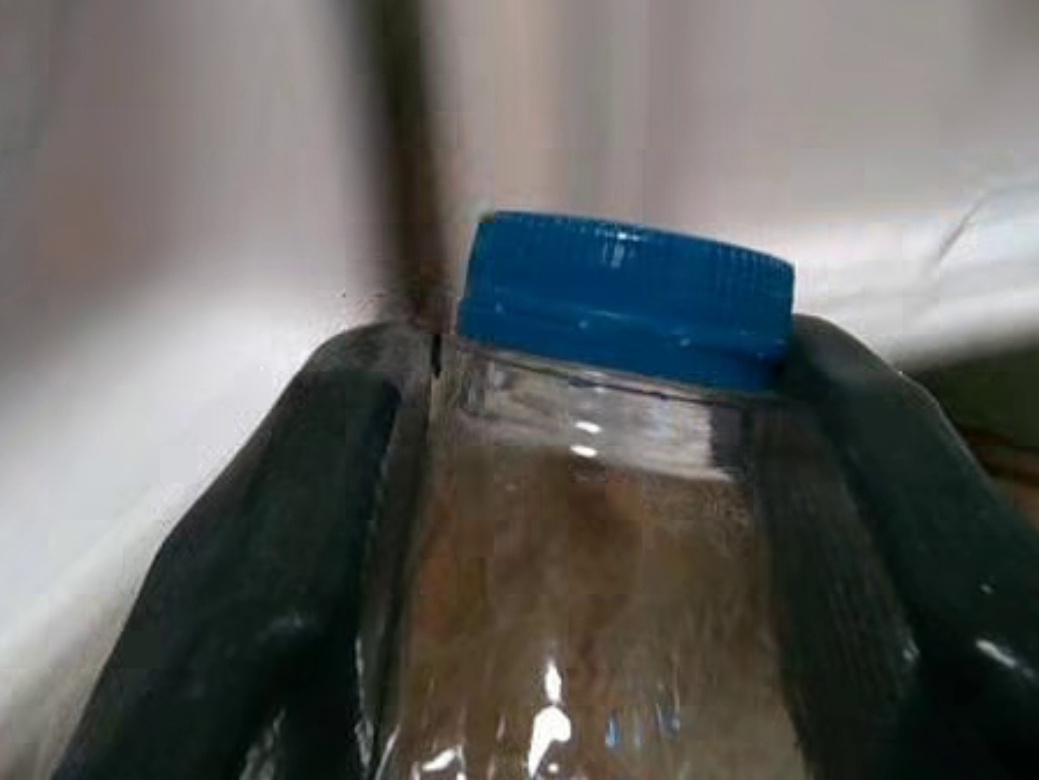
The object referred to as the blue cap seen at 620,295 is roughly 3.1cm long.
